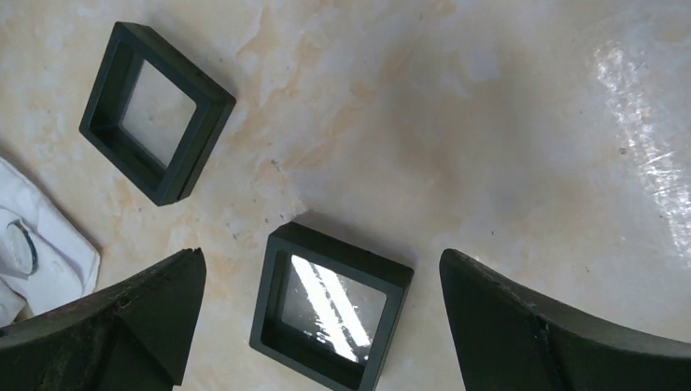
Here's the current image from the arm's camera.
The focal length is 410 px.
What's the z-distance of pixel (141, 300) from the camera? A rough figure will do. Looking through the camera, pixel (141, 300) is about 0.10 m away.
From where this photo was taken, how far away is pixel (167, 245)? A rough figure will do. The depth of pixel (167, 245) is 0.25 m.
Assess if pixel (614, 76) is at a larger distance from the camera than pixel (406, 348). no
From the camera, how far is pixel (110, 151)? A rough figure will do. The camera is separated from pixel (110, 151) by 0.22 m.
